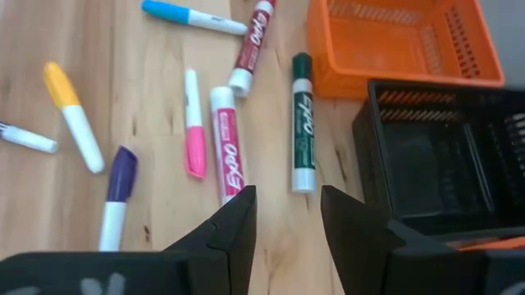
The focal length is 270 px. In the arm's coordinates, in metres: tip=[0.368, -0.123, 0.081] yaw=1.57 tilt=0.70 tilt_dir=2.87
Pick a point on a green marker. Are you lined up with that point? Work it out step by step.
Green marker: pixel (303, 144)
Where the gripper would land if lowered straight down: (249, 211)
Offset right in the image ≈ 0.038 m
Offset up in the image ≈ 0.049 m
Image right, in the arm's axes = (cos(yaw), sin(yaw)) = (cos(1.57), sin(1.57)) = (0.001, 1.000)
Image up, in the arm's axes = (-sin(yaw), cos(yaw)) = (-1.000, 0.001)
Move = offset right * image right + offset up * image up = 0.038 * (0.001, 1.000) + 0.049 * (-1.000, 0.001) = (-0.049, 0.038) m
New position = tip + move = (0.368, -0.123) + (-0.049, 0.038) = (0.319, -0.085) m
Distance to move = sqrt((-0.049)^2 + 0.038^2) = 0.062 m
Lined up (within 0.02 m)? 0.062 >= 0.02, so no
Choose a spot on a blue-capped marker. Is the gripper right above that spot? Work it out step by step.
Blue-capped marker: pixel (194, 17)
Where the gripper would land if lowered straight down: (249, 211)
Offset right in the image ≈ -0.052 m
Offset up in the image ≈ 0.157 m
Image right, in the arm's axes = (cos(yaw), sin(yaw)) = (cos(1.57), sin(1.57)) = (0.001, 1.000)
Image up, in the arm's axes = (-sin(yaw), cos(yaw)) = (-1.000, 0.001)
Move = offset right * image right + offset up * image up = -0.052 * (0.001, 1.000) + 0.157 * (-1.000, 0.001) = (-0.157, -0.052) m
New position = tip + move = (0.368, -0.123) + (-0.157, -0.052) = (0.211, -0.175) m
Distance to move = sqrt((-0.157)^2 + (-0.052)^2) = 0.165 m
Lined up (within 0.02 m)? 0.165 >= 0.02, so no
